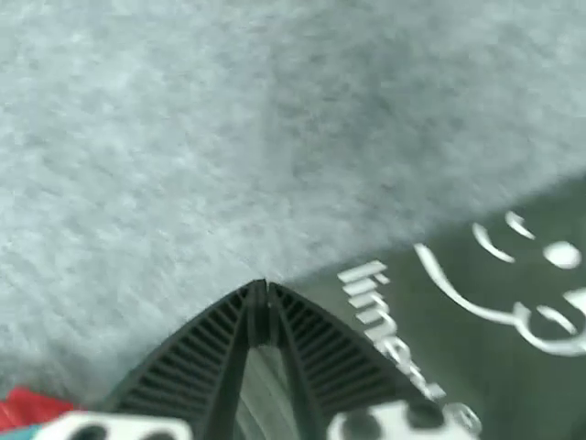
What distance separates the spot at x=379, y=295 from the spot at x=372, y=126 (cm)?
7.5
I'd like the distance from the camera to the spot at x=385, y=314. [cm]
18.8
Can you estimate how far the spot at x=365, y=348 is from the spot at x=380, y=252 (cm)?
9.3
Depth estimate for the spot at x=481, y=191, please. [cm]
17.9
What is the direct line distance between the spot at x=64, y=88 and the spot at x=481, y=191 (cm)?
19.5
